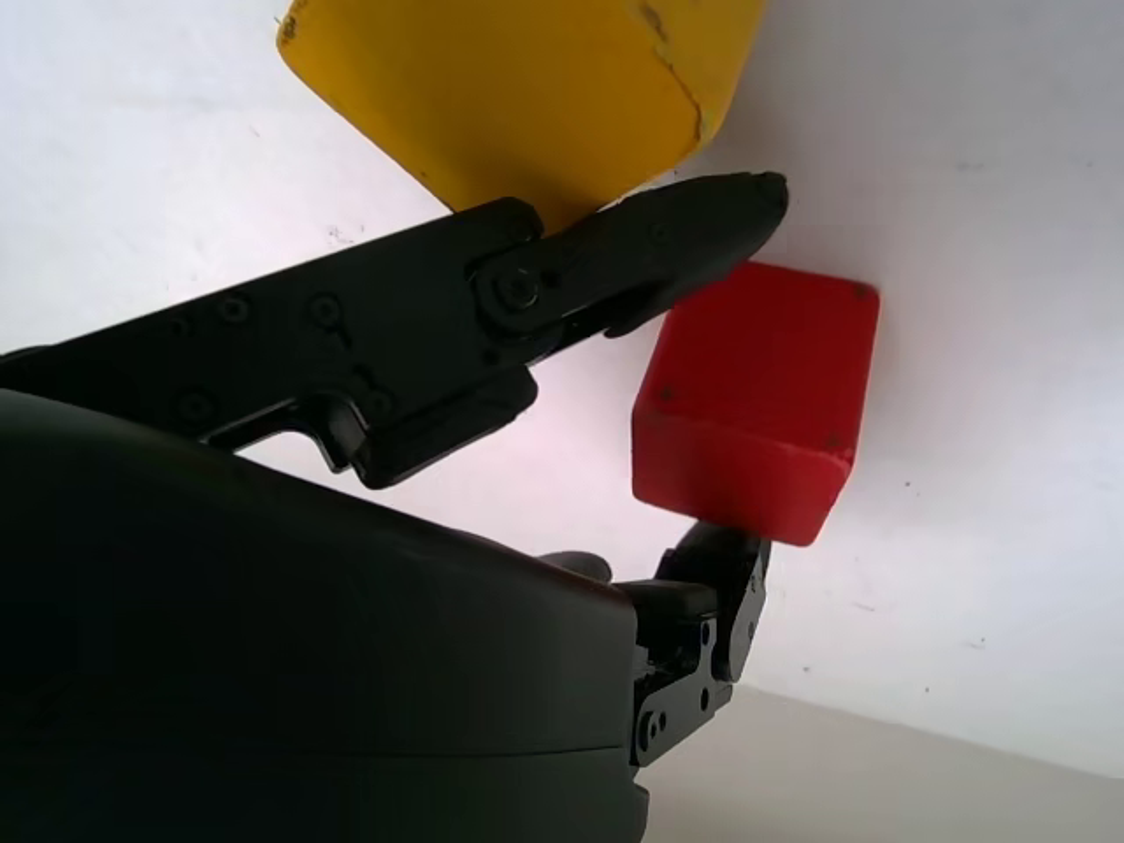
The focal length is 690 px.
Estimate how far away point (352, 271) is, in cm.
8.0
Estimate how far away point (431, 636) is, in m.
0.066
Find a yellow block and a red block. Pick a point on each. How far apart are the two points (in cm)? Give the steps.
Yellow block: at (525, 88), depth ≈ 8.8 cm
Red block: at (754, 406), depth ≈ 14.6 cm
Offset across the image ≈ 5.9 cm
Depth offset = 14.6 − 8.8 = 5.8 cm
Distance = √(offset across the image² + depth offset²) = √(5.9² + 5.8²) = 8.3 cm
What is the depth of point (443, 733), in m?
0.067
